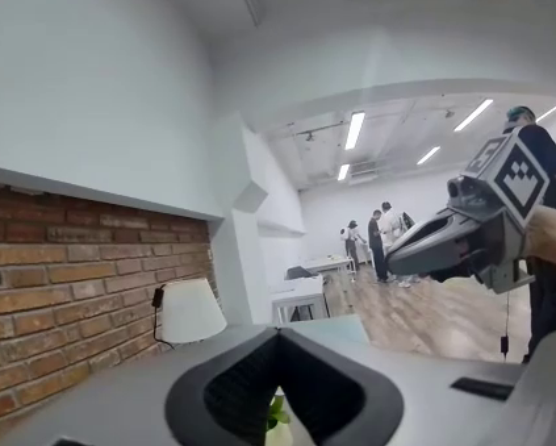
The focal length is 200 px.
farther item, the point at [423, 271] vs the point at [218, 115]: the point at [218, 115]
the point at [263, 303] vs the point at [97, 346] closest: the point at [97, 346]
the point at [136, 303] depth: 23.0 inches
